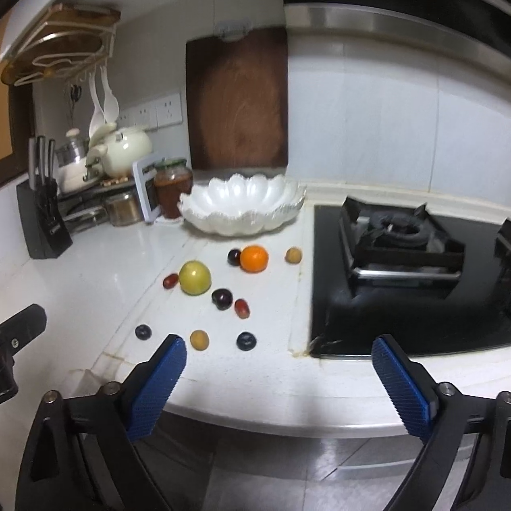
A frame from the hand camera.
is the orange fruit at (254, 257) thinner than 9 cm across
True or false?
true
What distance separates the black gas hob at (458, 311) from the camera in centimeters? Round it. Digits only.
28
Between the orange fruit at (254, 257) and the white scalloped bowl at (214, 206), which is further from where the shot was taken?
white scalloped bowl
